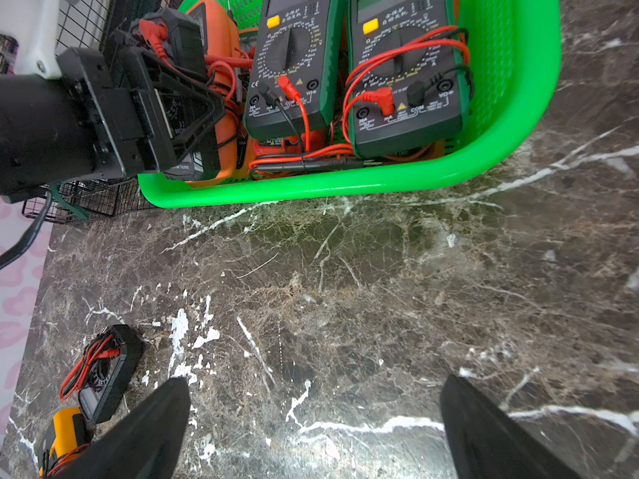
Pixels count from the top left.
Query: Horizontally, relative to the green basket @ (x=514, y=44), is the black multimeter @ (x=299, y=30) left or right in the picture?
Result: Left.
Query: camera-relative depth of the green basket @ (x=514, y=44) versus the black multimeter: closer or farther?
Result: Closer.
